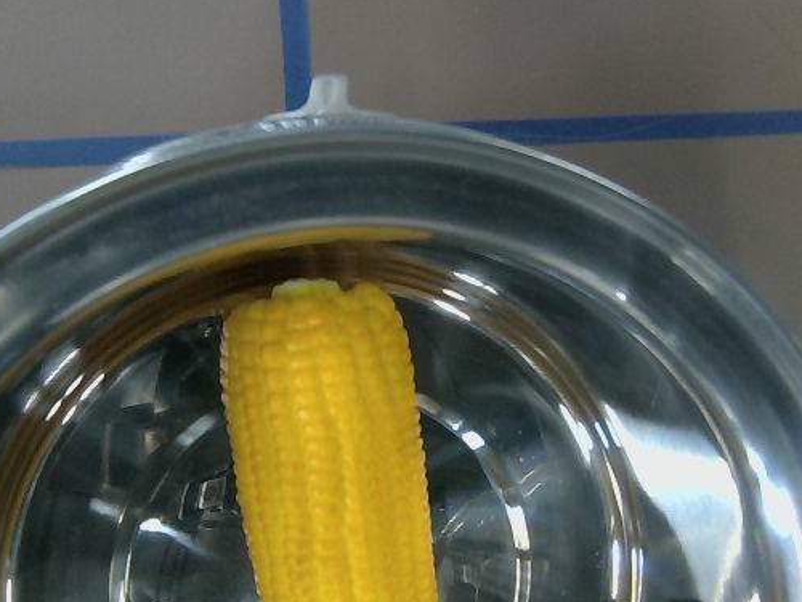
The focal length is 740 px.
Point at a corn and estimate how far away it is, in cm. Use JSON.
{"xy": [323, 416], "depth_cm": 18.0}
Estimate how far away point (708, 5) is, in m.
0.30
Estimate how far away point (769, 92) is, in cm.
30.5
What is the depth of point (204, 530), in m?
0.23
